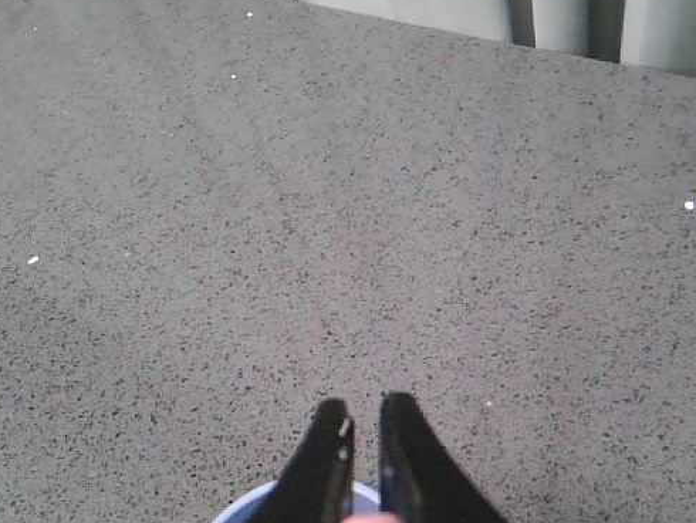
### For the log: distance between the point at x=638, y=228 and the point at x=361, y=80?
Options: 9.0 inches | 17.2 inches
9.0 inches

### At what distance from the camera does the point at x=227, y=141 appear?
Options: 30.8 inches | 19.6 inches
19.6 inches

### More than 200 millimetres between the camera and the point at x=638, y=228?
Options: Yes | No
Yes

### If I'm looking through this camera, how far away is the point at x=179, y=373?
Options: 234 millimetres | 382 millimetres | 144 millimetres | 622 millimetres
382 millimetres

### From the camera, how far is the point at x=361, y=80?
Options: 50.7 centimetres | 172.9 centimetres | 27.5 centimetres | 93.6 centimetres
50.7 centimetres

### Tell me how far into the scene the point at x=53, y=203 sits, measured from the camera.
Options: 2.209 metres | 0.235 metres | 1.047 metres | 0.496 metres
0.496 metres

